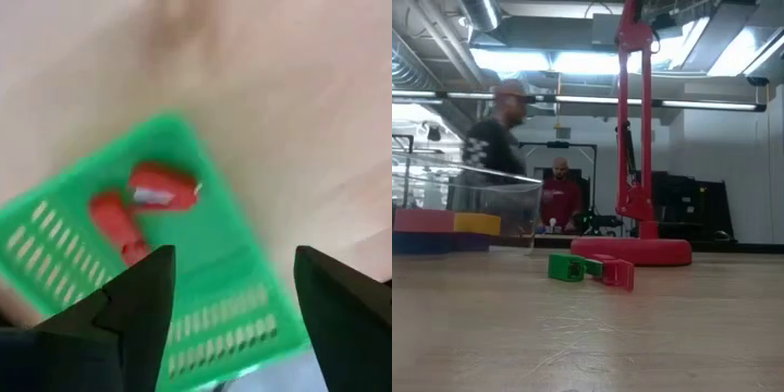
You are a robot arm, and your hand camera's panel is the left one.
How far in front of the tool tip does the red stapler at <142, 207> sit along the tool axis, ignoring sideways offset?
Around 9.6cm.
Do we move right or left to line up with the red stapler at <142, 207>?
Left.
